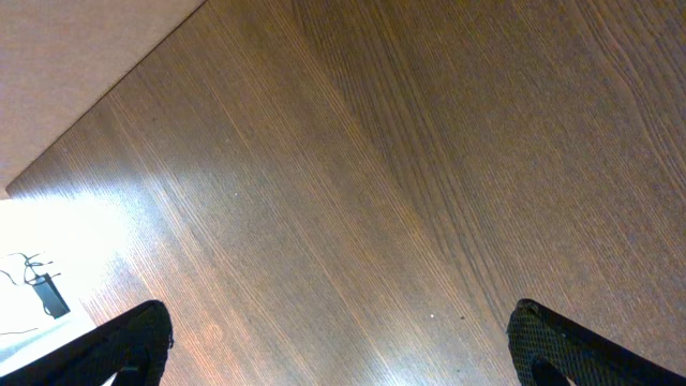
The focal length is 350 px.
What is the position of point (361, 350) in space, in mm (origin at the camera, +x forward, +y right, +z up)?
(327, 17, -147)

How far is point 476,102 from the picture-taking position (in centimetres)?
27.1

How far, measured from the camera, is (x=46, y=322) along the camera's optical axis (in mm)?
412

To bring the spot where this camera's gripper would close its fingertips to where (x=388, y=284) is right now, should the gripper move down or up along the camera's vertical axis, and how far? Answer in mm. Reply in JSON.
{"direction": "down", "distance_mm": 47}

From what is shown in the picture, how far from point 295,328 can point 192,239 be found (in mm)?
135

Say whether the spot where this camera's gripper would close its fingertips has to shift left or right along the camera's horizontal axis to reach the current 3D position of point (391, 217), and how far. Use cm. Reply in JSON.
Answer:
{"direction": "right", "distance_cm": 4.2}

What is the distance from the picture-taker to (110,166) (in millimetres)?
355

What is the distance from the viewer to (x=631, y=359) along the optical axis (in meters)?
0.062

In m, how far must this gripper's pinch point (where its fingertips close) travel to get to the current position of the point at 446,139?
0.217

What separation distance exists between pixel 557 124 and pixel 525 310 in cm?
22.3

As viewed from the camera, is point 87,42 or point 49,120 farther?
point 49,120

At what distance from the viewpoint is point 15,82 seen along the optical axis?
0.847ft

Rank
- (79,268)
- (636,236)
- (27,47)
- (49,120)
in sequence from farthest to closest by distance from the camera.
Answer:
(79,268) → (49,120) → (636,236) → (27,47)

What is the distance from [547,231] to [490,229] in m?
0.043

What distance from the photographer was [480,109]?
0.888 feet

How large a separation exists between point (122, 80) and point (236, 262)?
0.683 feet

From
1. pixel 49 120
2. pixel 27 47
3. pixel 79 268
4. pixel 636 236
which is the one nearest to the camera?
pixel 27 47

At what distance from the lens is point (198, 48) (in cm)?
31.4

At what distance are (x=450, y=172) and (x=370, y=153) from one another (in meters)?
0.068

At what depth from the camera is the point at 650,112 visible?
24.7cm

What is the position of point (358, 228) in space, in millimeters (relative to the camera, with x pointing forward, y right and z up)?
(308, 13, -31)

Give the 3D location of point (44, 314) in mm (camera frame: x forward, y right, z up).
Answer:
(411, -358, -144)

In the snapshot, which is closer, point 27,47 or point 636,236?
point 27,47

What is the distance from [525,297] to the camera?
0.286 metres

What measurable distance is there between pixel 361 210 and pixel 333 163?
48 millimetres

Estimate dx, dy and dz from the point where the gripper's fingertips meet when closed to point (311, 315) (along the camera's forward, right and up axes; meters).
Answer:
(0.237, -0.030, -0.082)

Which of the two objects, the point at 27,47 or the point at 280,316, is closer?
the point at 27,47
